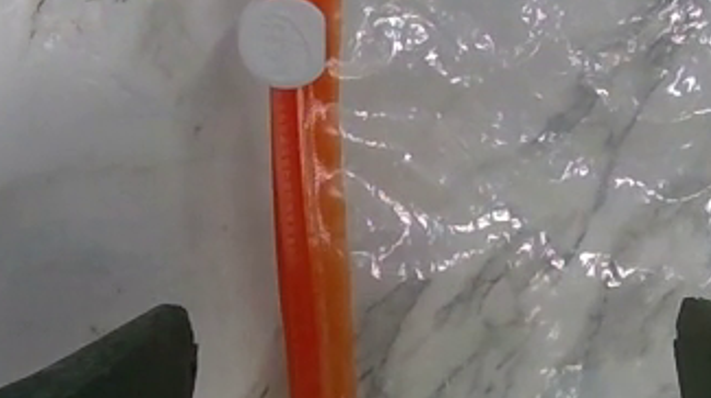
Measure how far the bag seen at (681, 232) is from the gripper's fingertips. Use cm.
10.0 cm

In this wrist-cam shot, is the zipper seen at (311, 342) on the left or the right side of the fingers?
left

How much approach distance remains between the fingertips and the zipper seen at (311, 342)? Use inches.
0.7 in

